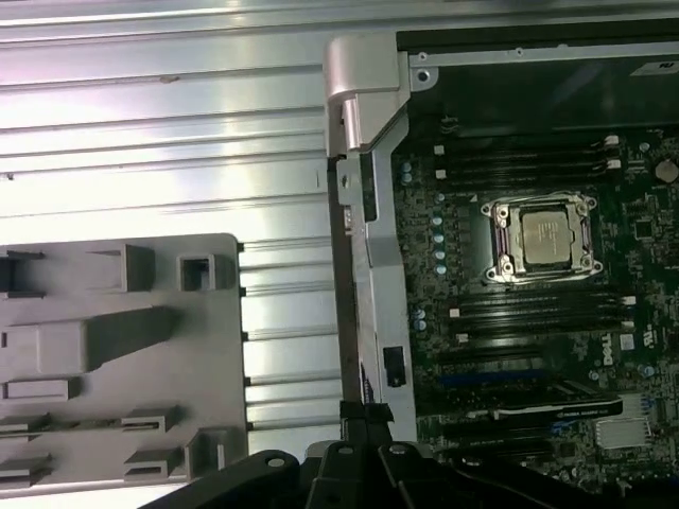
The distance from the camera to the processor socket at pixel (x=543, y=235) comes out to 35.5 cm.
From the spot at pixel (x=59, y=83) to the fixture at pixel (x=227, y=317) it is 26.4 cm.
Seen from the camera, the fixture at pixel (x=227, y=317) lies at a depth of 36.7 cm.
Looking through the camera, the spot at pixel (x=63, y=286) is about 36.3 cm away.
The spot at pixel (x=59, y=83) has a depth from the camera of 37.9 cm.
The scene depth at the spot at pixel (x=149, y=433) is 35.9 cm.
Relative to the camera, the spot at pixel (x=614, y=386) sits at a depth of 35.9 cm.
